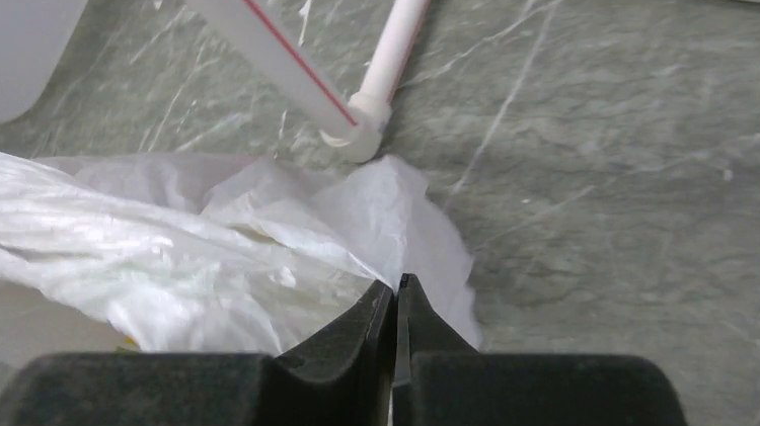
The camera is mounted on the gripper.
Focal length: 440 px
Depth-wise, along the approach, the gathered plastic bag at column 214, row 252 lies in front of the fingers by 3 cm.
Measured against the claw, the gathered plastic bag at column 214, row 252 lies left.
